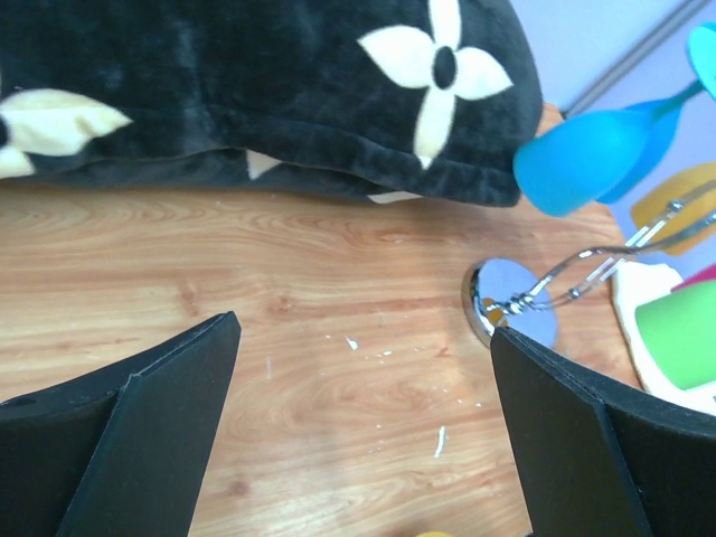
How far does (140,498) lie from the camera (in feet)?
0.285

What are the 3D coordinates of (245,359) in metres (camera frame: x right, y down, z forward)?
(-0.111, 0.081, 0.406)

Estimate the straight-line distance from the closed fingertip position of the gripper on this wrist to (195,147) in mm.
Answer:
266

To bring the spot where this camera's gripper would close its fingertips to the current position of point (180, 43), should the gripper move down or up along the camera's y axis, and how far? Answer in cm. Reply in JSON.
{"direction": "up", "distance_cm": 17.8}

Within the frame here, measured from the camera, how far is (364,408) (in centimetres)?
43.7

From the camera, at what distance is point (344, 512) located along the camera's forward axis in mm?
385

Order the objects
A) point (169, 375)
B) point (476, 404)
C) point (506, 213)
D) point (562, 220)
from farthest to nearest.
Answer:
1. point (562, 220)
2. point (506, 213)
3. point (476, 404)
4. point (169, 375)

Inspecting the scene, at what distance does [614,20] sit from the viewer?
2.588ft

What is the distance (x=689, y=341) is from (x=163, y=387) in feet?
1.313

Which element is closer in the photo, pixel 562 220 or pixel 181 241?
pixel 181 241

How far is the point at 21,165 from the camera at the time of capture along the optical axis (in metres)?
0.286

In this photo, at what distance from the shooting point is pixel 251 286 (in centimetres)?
44.1

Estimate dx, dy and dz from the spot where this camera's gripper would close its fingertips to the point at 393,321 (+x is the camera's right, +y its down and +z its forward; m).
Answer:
(0.033, 0.038, 0.351)

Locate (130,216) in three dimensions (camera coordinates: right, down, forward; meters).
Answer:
(-0.225, -0.054, 0.417)

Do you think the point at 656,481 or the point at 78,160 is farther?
the point at 78,160

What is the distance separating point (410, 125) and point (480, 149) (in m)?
0.088

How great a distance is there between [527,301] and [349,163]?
0.982 ft

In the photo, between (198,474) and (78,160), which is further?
(78,160)

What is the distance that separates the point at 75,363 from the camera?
0.345 metres

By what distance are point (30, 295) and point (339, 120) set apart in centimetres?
29.4

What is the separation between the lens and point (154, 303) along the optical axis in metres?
0.392

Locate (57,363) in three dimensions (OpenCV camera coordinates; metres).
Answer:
(-0.242, 0.071, 0.339)

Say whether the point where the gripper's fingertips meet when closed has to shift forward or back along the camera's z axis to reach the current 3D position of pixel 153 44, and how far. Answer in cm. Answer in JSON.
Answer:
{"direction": "forward", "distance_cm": 14.3}

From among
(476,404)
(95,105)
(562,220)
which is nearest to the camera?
(95,105)

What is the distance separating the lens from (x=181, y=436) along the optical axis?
0.105 meters

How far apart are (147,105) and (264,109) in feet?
0.285

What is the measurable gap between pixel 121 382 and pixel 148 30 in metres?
0.290
